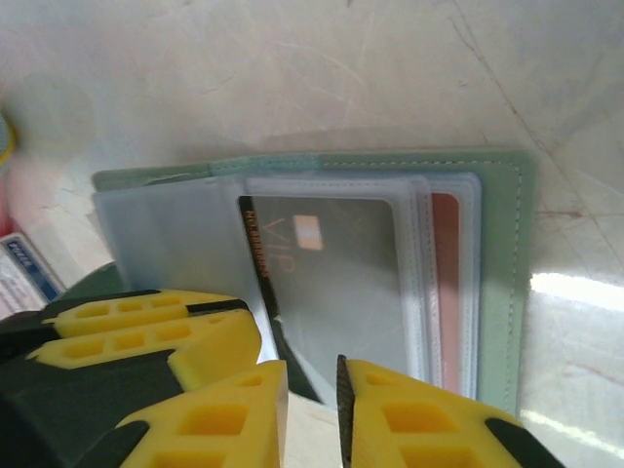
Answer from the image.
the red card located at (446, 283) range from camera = 0.104 m
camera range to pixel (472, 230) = 0.098 m
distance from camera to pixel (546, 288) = 0.101 m
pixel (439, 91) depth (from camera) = 0.094 m
